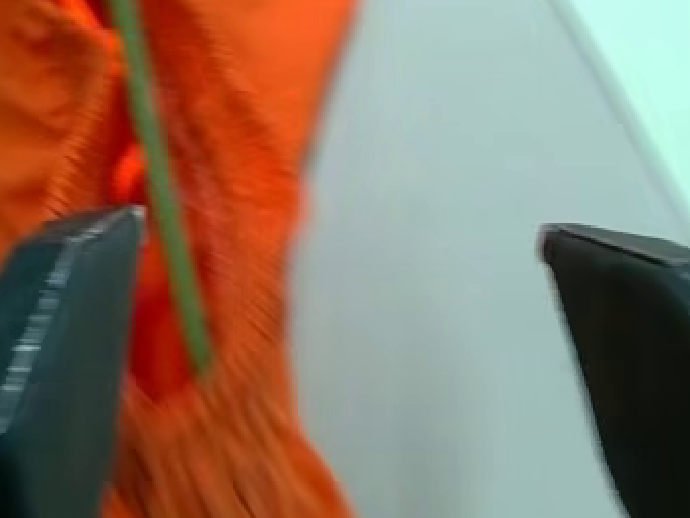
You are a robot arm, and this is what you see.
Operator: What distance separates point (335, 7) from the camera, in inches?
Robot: Around 9.4 inches.
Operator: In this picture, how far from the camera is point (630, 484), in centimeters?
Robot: The depth is 8.5 centimeters.
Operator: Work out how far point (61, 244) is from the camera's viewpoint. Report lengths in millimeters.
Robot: Somewhere near 75 millimeters.
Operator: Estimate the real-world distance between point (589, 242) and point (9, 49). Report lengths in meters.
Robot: Roughly 0.152 meters.
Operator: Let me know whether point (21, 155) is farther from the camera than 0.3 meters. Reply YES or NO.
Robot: NO.
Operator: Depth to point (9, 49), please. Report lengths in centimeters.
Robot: Roughly 18.7 centimeters from the viewpoint.
